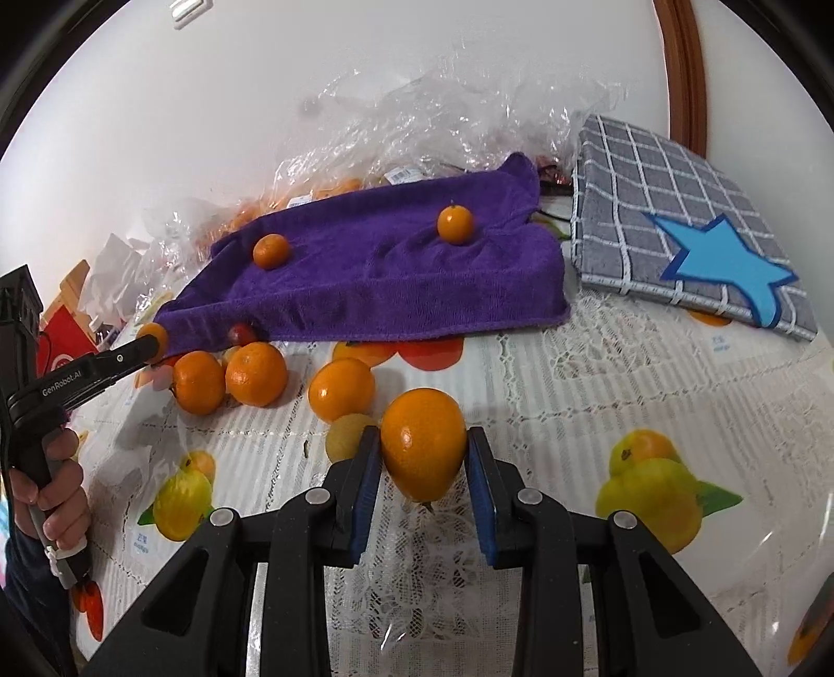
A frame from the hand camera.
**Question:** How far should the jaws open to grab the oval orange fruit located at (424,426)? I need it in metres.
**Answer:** 0.028 metres

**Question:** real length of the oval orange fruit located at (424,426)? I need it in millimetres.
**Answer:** 40 millimetres

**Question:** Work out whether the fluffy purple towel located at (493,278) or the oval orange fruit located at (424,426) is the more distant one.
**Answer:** The fluffy purple towel

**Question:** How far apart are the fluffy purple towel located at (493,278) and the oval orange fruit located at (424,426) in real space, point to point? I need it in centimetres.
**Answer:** 10.0 centimetres

